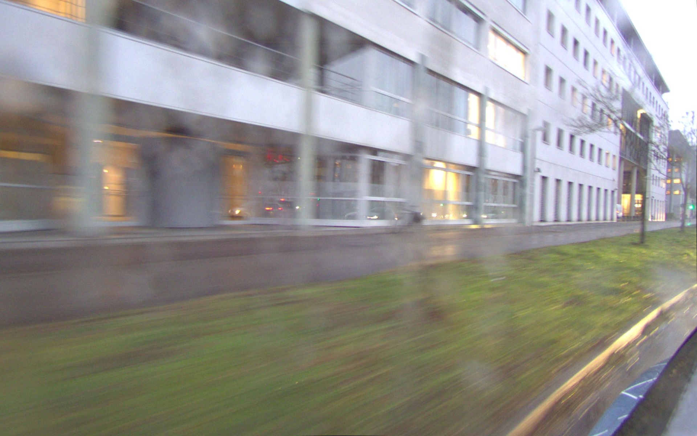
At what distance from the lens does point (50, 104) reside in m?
8.21

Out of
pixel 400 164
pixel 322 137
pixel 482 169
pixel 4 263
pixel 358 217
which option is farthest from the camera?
pixel 482 169

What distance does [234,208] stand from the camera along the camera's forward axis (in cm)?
1914

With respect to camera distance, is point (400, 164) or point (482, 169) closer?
point (400, 164)

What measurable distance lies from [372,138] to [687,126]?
806 inches

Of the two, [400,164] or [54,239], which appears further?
[400,164]

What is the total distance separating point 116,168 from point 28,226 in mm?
8328

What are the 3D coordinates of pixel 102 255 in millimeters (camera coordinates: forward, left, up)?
(6151, 4125, -680)

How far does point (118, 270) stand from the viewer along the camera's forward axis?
4987mm

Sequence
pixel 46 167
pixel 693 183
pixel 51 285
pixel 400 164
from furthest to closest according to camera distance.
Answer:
pixel 693 183 > pixel 400 164 > pixel 46 167 > pixel 51 285

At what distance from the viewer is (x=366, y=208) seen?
12.9m

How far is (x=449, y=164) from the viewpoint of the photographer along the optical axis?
54.0 ft

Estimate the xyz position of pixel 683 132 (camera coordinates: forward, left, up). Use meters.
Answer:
(20.74, -19.55, 4.48)

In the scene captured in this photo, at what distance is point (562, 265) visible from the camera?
7.46 m

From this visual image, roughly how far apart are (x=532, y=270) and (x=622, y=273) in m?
2.27

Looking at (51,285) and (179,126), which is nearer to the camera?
(51,285)

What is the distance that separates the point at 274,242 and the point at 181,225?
3455 millimetres

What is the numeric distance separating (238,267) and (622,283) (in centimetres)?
671

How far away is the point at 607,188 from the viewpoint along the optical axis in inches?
1339

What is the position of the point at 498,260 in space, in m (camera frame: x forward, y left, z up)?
(7.32, -3.15, -0.91)

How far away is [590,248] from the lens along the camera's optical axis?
10271 mm

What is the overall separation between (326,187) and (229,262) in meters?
7.35

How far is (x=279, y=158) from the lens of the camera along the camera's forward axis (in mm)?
18709
